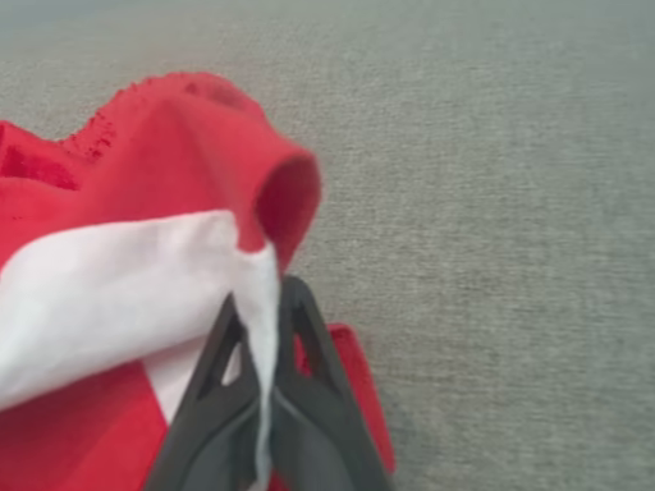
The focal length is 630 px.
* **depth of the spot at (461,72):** 0.219 m.
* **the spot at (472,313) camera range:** 0.151 m.
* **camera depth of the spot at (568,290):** 0.151 m.
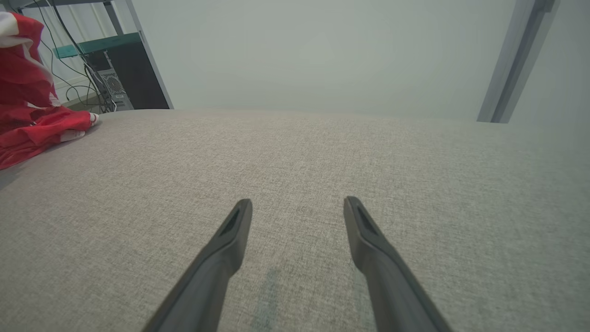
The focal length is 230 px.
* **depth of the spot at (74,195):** 0.209 m.
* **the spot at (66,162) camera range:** 0.271 m.
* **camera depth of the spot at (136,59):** 1.343 m.
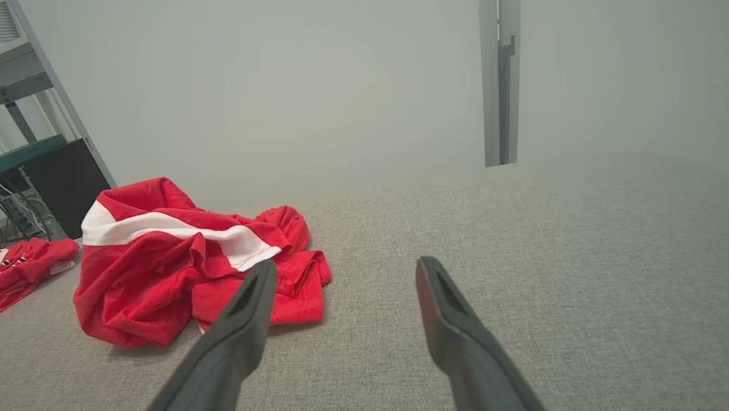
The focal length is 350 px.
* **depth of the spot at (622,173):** 0.411 m.
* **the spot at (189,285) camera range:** 0.262 m.
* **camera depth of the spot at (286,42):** 0.722 m.
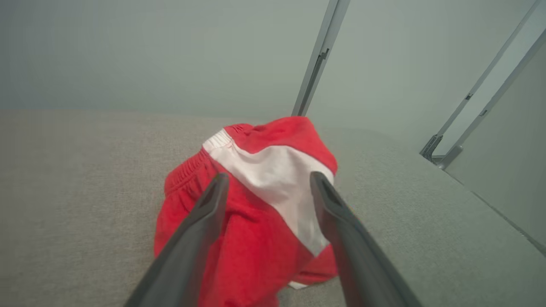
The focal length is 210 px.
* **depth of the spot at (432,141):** 1.204 m.
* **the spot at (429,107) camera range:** 1.033 m.
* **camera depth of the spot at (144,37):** 0.499 m.
